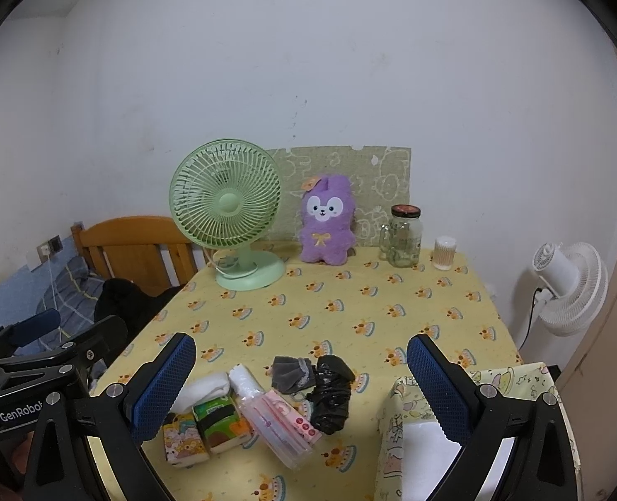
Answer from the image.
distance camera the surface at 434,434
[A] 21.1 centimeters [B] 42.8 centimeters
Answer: A
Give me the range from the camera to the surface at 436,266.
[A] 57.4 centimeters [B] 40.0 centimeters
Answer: A
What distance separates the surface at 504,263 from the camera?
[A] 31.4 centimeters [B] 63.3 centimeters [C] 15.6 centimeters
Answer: B
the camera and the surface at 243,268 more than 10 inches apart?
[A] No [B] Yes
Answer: B
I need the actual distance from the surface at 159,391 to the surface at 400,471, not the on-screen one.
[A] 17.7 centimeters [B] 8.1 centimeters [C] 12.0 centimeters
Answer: A
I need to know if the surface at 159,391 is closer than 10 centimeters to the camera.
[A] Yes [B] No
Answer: A
